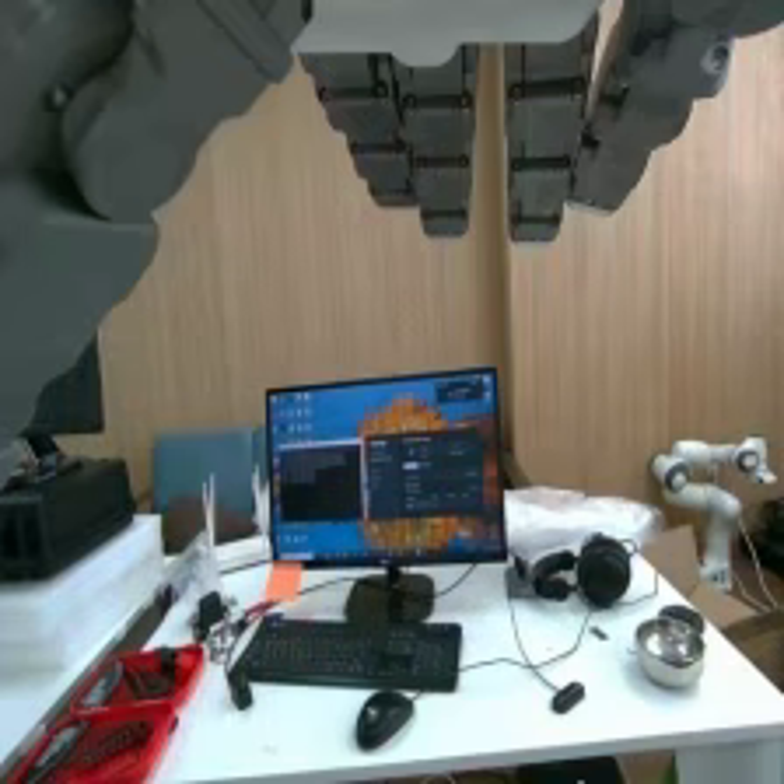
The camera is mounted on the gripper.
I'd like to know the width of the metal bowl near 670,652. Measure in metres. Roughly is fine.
around 0.10 m
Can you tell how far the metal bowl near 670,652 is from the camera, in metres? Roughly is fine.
around 0.80 m
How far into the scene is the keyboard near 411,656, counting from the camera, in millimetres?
around 917 mm
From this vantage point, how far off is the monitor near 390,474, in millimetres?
around 1093 mm
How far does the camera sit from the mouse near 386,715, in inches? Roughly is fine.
around 30 in
